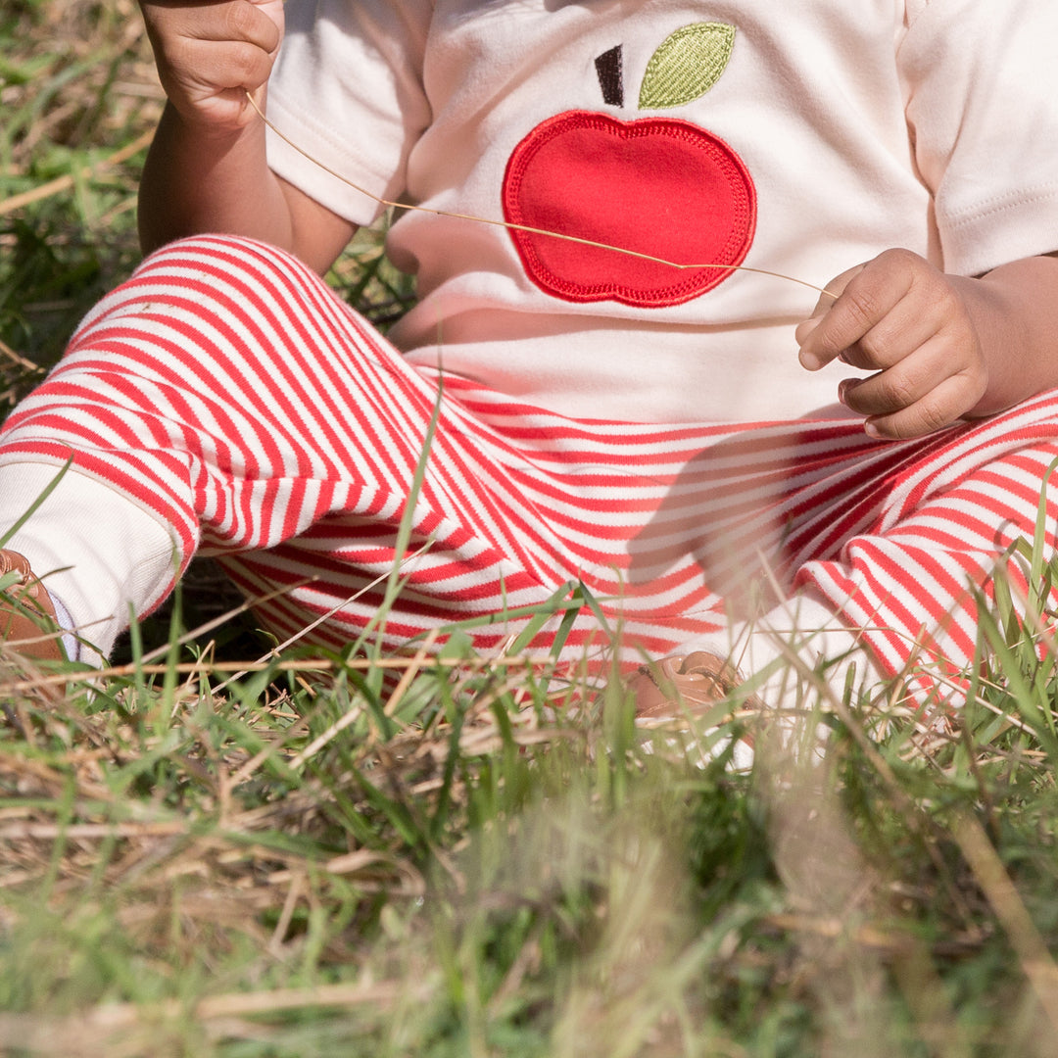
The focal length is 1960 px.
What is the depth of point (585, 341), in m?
0.73
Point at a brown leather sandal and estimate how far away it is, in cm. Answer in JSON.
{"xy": [684, 685], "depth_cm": 58.7}
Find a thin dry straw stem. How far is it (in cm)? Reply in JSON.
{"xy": [521, 227], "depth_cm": 63.6}
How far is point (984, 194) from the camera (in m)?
0.68
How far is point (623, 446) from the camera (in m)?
0.73
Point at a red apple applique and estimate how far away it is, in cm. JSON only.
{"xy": [634, 187], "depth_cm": 71.7}
